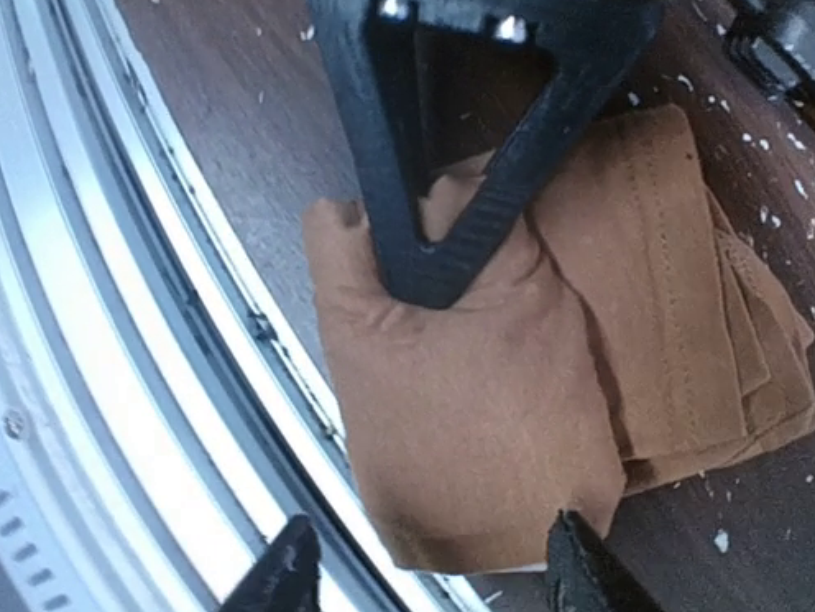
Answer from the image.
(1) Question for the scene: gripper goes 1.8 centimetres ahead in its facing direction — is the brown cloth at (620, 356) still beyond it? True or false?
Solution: True.
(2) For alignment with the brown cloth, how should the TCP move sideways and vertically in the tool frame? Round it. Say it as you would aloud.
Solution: Right: four centimetres and up: two centimetres.
